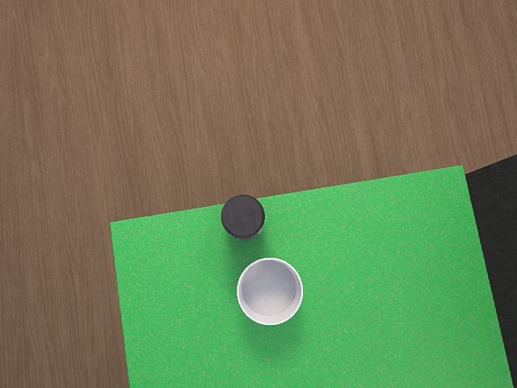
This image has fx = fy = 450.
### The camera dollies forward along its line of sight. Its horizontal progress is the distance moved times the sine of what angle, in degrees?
~8 degrees

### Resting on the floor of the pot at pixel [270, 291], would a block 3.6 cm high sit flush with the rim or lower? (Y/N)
Y

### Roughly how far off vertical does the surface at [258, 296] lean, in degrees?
~90 degrees

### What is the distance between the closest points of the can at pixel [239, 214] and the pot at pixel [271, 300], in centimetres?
~3.6 cm

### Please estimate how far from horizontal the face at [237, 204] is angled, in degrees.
~0 degrees

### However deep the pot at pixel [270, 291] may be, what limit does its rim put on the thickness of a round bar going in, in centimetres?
~9.8 cm

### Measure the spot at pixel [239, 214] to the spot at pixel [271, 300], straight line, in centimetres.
~18.8 cm

